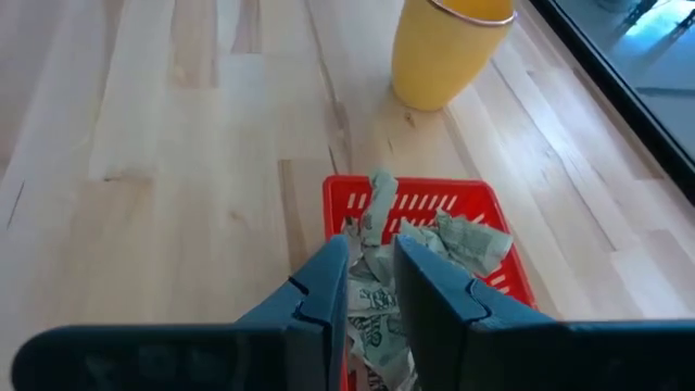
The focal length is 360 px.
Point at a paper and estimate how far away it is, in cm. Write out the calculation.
Position in the image: (479, 244)
Endpoints: (439, 234), (503, 258)
Span in the image = √((503 - 439)² + (258 - 234)²) = 68 px
True span ≈ 4.0 cm
Depth = focal length × true span / span in the image = 360 × 4.0 / 68 = 21.2 cm
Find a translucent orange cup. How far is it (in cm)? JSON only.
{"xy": [452, 30], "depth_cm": 26.4}
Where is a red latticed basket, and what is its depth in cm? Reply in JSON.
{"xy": [464, 197], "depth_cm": 23.6}
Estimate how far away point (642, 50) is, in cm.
239.9
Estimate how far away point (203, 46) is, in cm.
33.2
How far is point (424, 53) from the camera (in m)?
0.289
